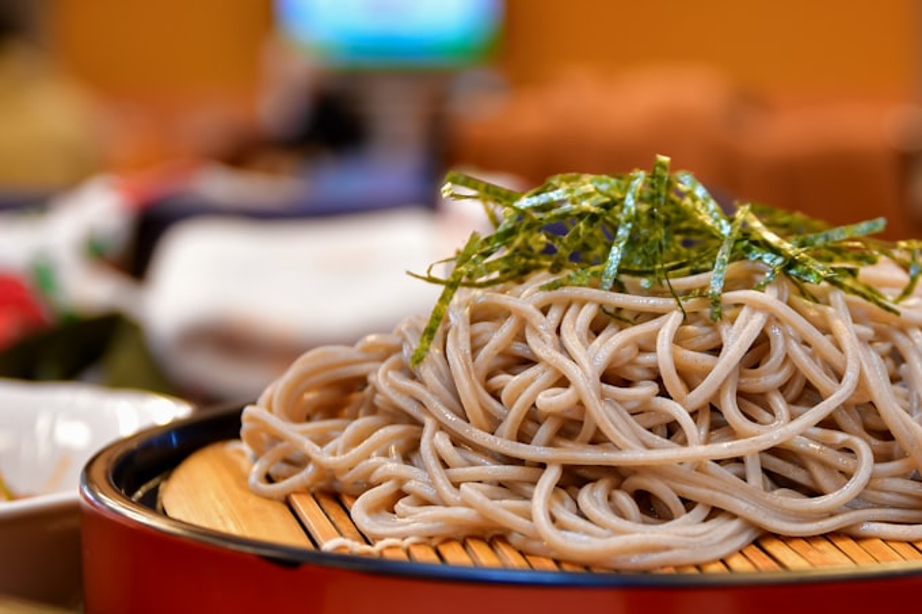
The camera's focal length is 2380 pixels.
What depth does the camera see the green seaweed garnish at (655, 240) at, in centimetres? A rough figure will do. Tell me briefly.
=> The green seaweed garnish at (655, 240) sits about 44 cm away.
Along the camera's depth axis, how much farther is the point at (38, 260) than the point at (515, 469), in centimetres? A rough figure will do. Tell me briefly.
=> Something like 44 cm.
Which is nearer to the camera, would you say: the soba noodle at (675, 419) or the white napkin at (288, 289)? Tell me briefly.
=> It's the soba noodle.
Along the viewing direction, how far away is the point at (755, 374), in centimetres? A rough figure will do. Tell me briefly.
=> Its depth is about 42 cm.
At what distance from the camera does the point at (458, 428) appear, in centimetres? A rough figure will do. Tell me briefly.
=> It's 42 cm away.
